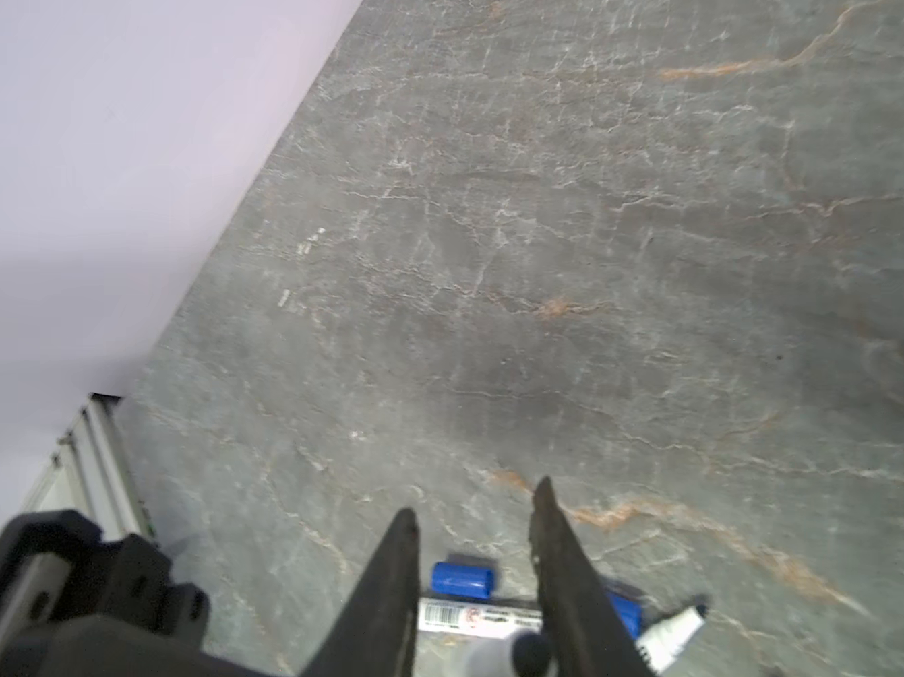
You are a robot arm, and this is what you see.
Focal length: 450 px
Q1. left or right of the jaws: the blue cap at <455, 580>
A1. left

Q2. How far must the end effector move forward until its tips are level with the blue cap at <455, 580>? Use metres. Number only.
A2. 0.093

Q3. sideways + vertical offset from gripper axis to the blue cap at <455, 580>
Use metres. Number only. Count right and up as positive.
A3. (-0.011, -0.169)

